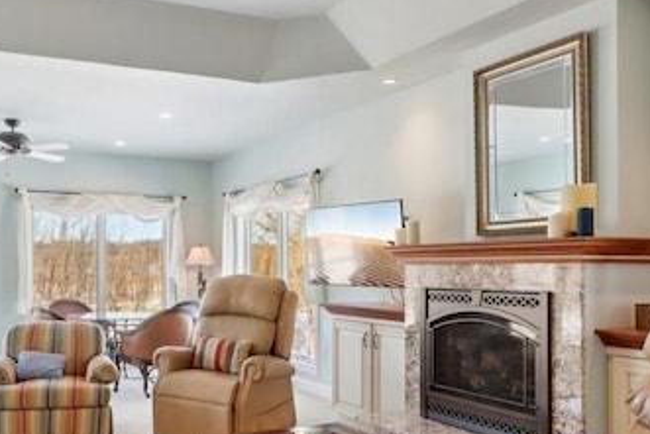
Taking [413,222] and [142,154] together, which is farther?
[142,154]

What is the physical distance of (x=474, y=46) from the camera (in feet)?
14.0

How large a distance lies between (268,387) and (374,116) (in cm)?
255

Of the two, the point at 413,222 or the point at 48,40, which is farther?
the point at 413,222

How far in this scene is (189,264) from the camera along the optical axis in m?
7.84

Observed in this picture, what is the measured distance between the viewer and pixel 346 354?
16.3 ft

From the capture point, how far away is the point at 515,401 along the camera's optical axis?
3636 mm

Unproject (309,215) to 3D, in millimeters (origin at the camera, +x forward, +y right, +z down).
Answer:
(6072, -166, -14)

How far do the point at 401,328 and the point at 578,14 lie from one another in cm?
213

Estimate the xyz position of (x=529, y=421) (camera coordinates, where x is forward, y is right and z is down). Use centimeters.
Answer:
(353, 103, 106)

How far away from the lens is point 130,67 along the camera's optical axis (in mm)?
4206

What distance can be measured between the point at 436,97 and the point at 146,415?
3.38 meters

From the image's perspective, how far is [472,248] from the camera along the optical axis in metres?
3.81

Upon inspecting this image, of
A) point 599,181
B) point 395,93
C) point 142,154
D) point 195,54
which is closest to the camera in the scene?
point 599,181

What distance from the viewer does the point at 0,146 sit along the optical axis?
5.85 m

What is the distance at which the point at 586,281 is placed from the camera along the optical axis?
331 cm

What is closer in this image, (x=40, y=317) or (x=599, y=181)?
(x=599, y=181)

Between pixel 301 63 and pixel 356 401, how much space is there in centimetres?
249

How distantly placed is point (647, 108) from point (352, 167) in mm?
2654

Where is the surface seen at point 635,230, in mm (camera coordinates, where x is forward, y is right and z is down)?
(3548, 1526, 75)

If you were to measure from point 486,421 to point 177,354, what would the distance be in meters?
2.09

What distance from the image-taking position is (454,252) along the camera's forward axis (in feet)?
12.9

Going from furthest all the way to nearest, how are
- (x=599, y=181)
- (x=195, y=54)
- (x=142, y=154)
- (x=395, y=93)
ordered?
1. (x=142, y=154)
2. (x=395, y=93)
3. (x=195, y=54)
4. (x=599, y=181)
